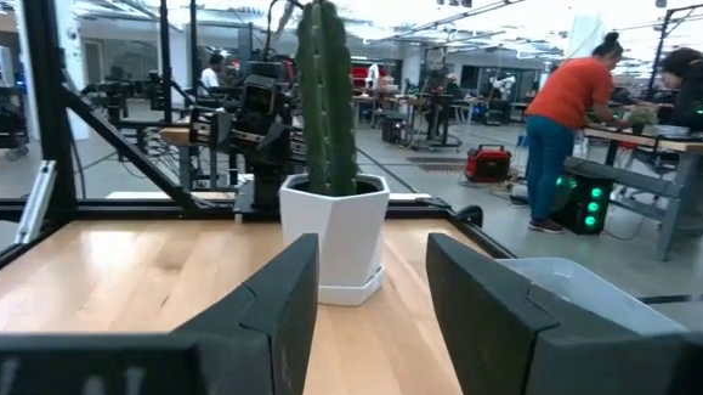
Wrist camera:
Which is more close to camera, point 559,237 or point 245,7?
The nearer to the camera, of point 559,237 and point 245,7, is point 559,237.
Which is more close to camera, point 92,319 or point 29,351?
The nearer to the camera, of point 92,319 and point 29,351, is point 29,351.
Which is more close to camera, point 177,124 or point 487,66?
The nearer to the camera, of point 177,124 and point 487,66, is point 177,124.
